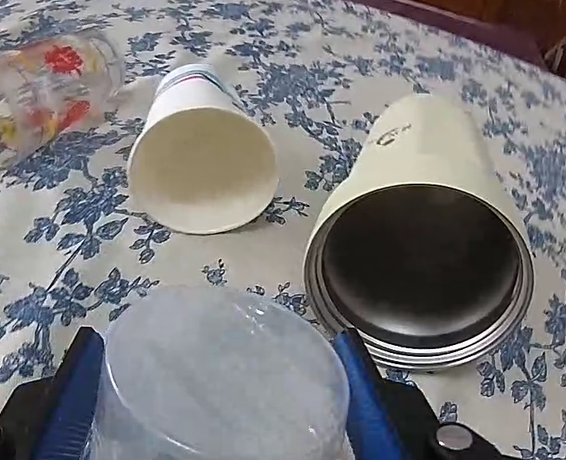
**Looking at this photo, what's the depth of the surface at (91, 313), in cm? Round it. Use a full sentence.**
The distance from the camera to the surface at (91, 313) is 20 centimeters.

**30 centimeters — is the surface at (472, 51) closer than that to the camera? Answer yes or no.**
No.

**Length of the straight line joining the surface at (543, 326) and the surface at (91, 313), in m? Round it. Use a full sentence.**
As the crow flies, the surface at (543, 326) to the surface at (91, 313) is 0.23 meters.

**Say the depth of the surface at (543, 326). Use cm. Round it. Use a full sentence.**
The distance between the lens and the surface at (543, 326) is 24 centimeters.

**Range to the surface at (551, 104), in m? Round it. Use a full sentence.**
From where the picture was taken, the surface at (551, 104) is about 0.50 meters away.

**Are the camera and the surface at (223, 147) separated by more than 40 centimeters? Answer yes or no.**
No.

